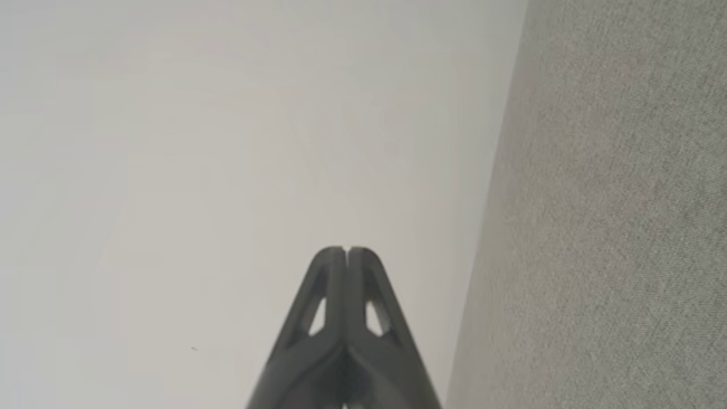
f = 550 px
The camera depth at the point at [260, 34] is 49.6 cm.
The Euclidean distance from the point at [700, 96] to the point at [324, 60] measures 37.4 cm.
distance from the point at [718, 12] to the point at [687, 291] is roughly 9.5 cm
Seen from the camera, the point at [324, 60] lies further off than the point at [661, 361] by about 29.9 cm.
The depth of the point at [718, 12] is 17.7 cm.
